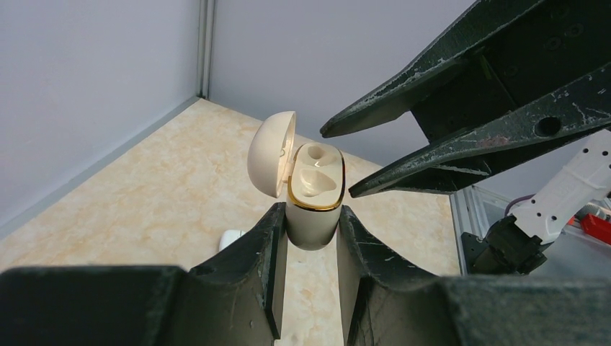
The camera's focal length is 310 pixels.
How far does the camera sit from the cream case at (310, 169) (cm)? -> That's 13 cm.
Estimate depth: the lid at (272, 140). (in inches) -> The lid at (272, 140) sits about 5 in away.
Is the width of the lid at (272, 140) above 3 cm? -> nope
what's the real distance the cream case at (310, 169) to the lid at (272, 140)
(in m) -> About 0.02 m.
